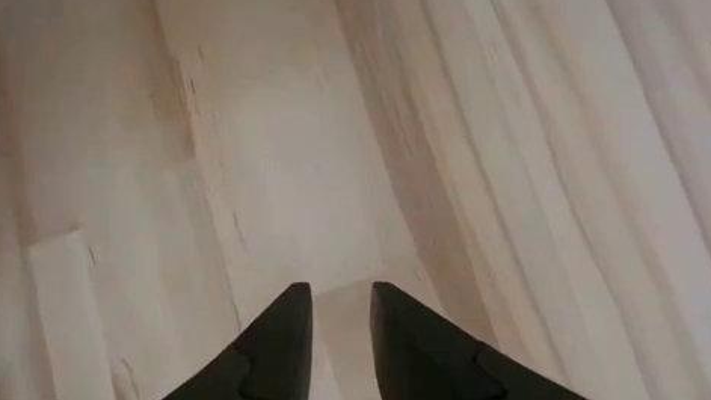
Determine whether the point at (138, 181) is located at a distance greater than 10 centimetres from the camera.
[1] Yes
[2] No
[1]
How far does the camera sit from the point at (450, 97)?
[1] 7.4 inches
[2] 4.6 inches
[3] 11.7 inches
[3]
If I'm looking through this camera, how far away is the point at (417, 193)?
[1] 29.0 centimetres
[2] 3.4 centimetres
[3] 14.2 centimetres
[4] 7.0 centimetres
[1]
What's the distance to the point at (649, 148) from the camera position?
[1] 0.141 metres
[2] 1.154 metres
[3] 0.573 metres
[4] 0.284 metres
[4]
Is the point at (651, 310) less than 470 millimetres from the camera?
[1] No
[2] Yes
[2]
